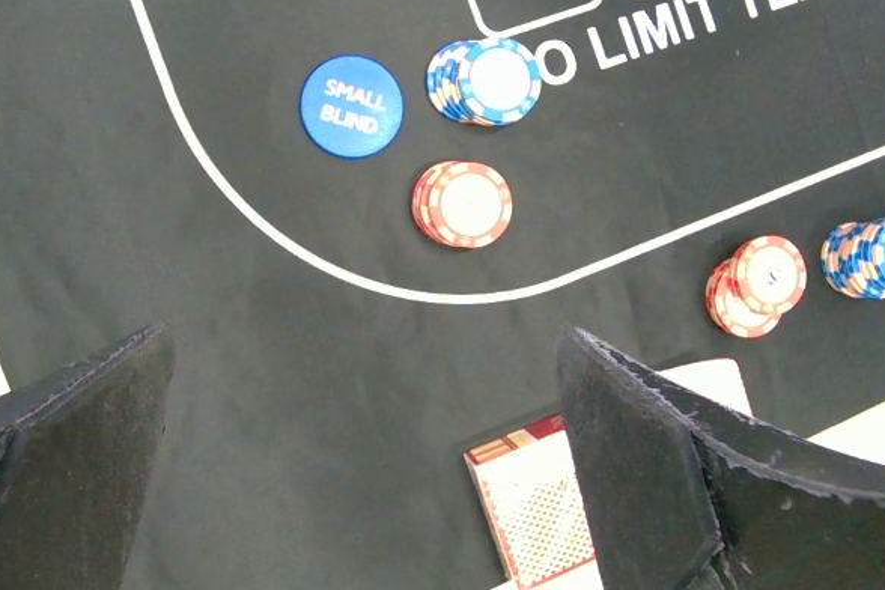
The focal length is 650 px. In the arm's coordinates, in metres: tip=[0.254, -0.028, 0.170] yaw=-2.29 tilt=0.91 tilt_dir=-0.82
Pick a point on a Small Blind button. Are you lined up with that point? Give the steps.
Small Blind button: pixel (352, 106)
Where the gripper would land if lowered vertically: (334, 306)
Gap right in the picture ≈ 0.006 m
Gap up in the picture ≈ 0.095 m
Picture right, in the arm's axes = (cos(yaw), sin(yaw)) = (cos(-2.29), sin(-2.29)) = (-0.659, -0.752)
Picture up, in the arm's axes = (-sin(yaw), cos(yaw)) = (0.752, -0.659)
Move = gap right · picture right + gap up · picture up = 0.006 · (-0.659, -0.752) + 0.095 · (0.752, -0.659) = (0.067, -0.067) m
New position = tip + move = (0.254, -0.028) + (0.067, -0.067) = (0.321, -0.095) m
Distance to move = √(0.067² + (-0.067)²) = 0.095 m
Lined up (within 0.02 m)? 0.095 ≥ 0.02, so no
